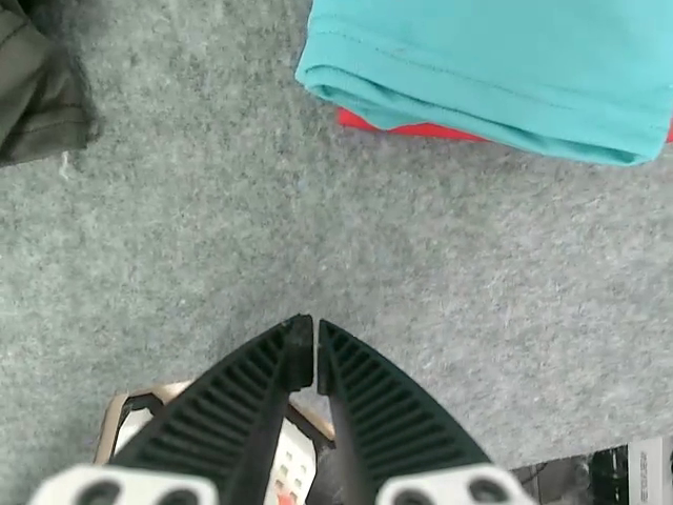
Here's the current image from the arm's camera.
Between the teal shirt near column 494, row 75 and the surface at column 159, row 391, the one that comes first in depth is the teal shirt near column 494, row 75.
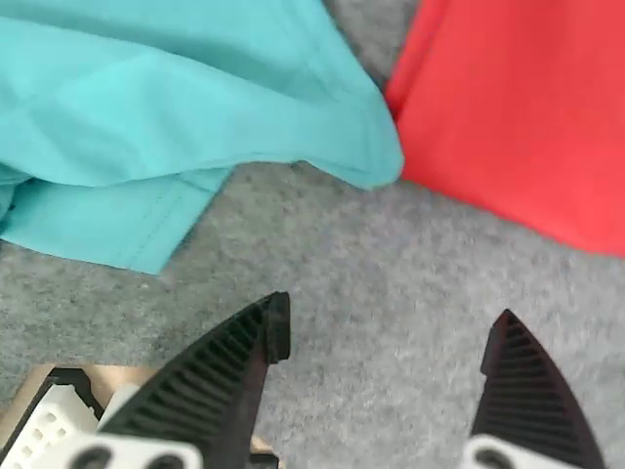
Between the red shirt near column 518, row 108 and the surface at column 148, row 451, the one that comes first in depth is the surface at column 148, row 451.
